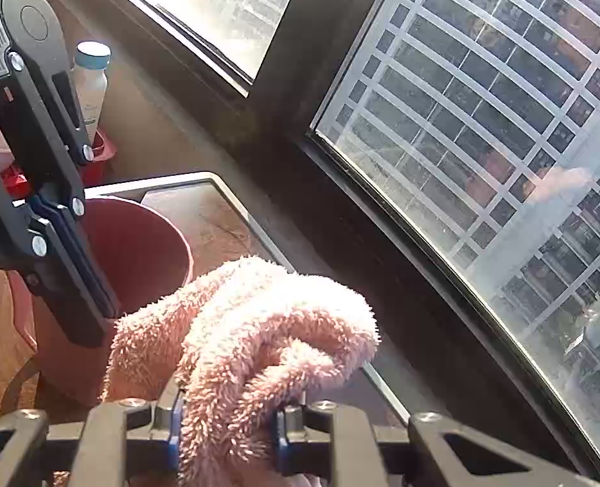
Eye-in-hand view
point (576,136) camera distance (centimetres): 34.0
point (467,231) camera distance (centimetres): 42.6
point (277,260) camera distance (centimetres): 39.6
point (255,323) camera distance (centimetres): 12.0
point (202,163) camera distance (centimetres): 49.4
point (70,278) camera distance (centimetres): 15.8
